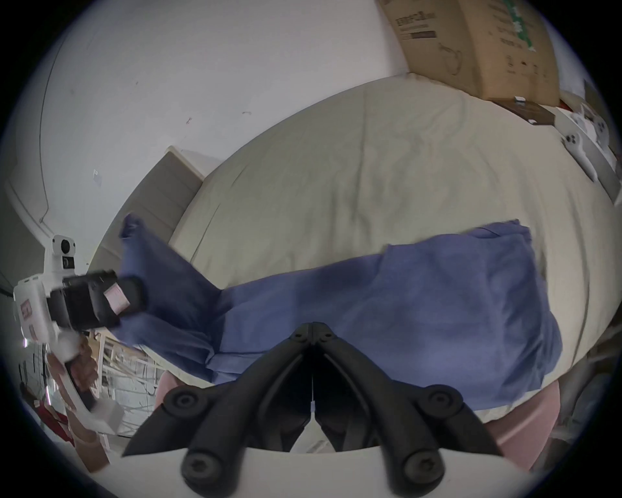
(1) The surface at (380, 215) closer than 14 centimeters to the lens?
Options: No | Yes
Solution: No
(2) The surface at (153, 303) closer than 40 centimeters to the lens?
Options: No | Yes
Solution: Yes
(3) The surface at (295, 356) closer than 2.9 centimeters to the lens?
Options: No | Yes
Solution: No
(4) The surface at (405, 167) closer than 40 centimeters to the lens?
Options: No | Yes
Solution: Yes
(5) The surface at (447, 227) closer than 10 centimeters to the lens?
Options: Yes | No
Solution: No
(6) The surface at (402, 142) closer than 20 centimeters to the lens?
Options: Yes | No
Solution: No
